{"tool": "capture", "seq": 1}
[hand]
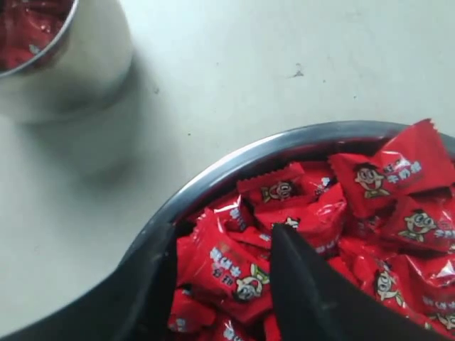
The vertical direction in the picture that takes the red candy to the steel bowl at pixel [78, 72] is up.
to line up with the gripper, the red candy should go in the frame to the left.
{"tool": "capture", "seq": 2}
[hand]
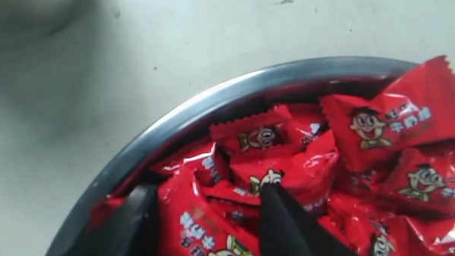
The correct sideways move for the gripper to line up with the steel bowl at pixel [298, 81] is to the right.
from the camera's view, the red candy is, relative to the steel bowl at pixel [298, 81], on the left.
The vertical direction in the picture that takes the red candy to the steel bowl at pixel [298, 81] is up.
